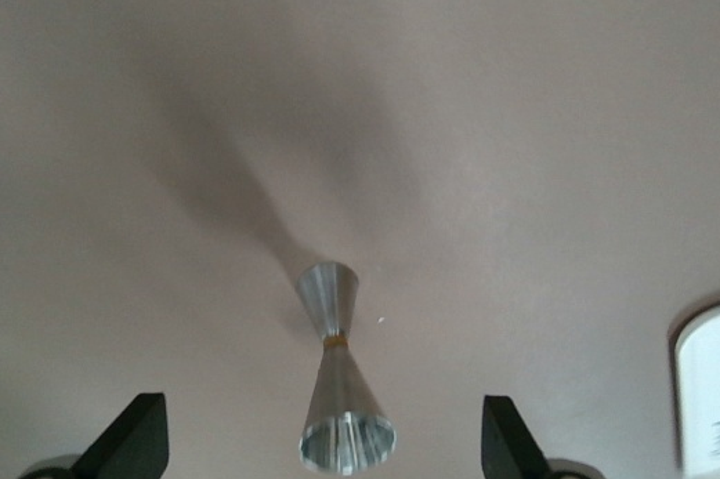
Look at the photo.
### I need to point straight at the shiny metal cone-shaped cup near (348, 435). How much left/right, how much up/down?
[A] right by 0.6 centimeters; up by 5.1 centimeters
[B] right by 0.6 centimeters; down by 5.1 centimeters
[B]

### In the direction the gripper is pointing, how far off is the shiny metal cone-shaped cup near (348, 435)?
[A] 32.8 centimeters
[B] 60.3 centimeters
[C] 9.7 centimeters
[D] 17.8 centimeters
[C]

